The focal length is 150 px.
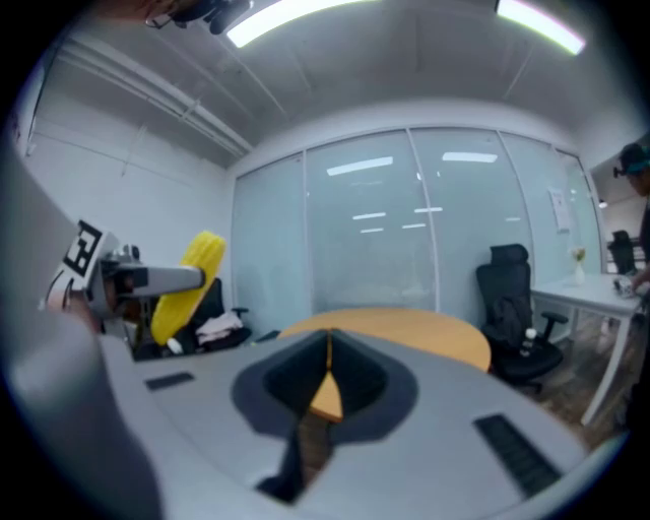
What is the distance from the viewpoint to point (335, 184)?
1.348m

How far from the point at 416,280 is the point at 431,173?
36.40 inches

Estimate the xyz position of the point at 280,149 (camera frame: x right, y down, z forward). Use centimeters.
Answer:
(-56.3, -128.8, 158.4)

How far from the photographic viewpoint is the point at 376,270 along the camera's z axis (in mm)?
1212

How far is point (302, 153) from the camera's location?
149.1 centimetres

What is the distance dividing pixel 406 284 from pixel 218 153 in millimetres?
2991

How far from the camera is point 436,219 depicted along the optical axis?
105.7cm

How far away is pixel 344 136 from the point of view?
131.4 centimetres

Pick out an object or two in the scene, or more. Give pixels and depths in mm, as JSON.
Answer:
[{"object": "corn cob", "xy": [205, 252], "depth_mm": 155}]

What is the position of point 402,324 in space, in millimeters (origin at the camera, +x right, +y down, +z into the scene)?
(427, 386, 780)

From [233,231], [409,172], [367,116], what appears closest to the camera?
[409,172]

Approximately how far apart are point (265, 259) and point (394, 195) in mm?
1397

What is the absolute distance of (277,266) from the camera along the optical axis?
1.514 m

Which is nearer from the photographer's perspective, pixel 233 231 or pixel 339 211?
pixel 339 211

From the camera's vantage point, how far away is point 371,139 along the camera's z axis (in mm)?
1251

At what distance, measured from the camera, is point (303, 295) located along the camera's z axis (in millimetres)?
1411

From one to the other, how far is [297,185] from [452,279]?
165.6 centimetres

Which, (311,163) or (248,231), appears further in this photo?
(248,231)
